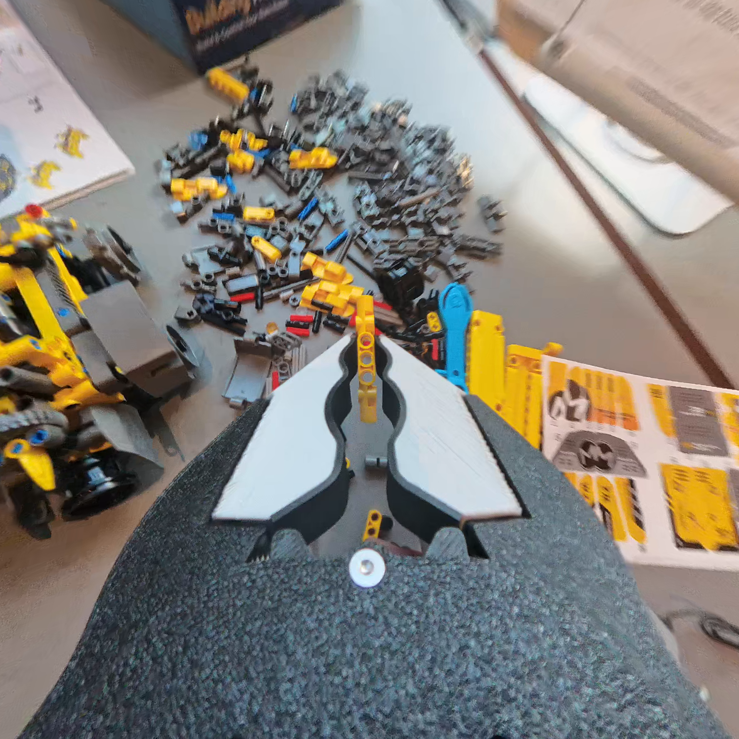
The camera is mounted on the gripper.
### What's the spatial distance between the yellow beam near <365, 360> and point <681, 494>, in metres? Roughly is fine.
I get 0.25 metres.

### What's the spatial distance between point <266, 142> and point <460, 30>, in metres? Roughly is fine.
I get 0.28 metres.

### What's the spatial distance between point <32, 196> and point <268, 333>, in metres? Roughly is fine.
I get 0.20 metres.

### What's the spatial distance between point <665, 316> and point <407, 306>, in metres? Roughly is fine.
I get 0.23 metres.

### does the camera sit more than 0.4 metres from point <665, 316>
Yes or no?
No

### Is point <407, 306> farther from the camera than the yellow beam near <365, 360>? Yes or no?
Yes

